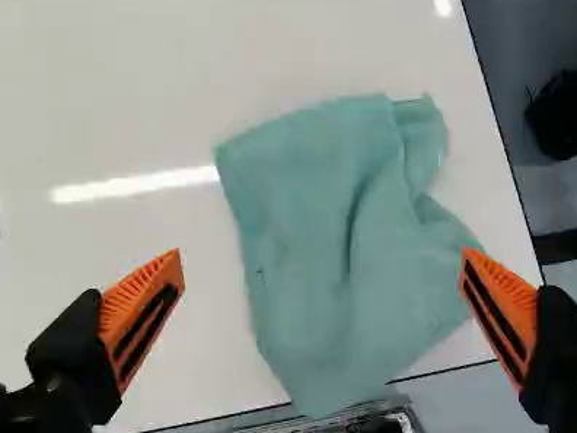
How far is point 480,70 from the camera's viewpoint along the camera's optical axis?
11.86 inches

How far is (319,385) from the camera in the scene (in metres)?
0.284

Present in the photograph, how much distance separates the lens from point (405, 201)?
0.899 feet

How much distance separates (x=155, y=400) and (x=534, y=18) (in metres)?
1.480

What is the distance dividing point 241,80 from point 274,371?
10.07 inches

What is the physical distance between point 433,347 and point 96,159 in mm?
339

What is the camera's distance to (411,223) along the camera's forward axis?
0.894ft

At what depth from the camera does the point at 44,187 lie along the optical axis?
0.335 m

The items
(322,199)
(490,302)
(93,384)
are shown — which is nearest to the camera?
(93,384)

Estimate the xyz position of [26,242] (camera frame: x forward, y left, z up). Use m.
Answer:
(0.333, 0.233, -0.022)

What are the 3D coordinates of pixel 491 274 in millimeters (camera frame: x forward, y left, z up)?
(146, -87, -25)

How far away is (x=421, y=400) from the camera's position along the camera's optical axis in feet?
3.395

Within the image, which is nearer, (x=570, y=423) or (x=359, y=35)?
(x=570, y=423)

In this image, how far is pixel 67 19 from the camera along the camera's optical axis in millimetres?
341

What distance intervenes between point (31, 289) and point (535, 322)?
1.237 feet

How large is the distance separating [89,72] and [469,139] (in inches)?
14.35

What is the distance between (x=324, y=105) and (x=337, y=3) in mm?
118

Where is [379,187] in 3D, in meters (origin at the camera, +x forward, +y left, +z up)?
(0.279, -0.075, 0.024)

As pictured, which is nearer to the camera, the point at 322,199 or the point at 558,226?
the point at 322,199

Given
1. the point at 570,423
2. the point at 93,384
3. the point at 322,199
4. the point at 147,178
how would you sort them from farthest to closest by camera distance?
the point at 147,178 → the point at 322,199 → the point at 93,384 → the point at 570,423

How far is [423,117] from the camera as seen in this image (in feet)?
0.943

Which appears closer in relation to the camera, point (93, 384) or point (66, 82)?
point (93, 384)

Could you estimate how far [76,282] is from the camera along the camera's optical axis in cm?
32.7
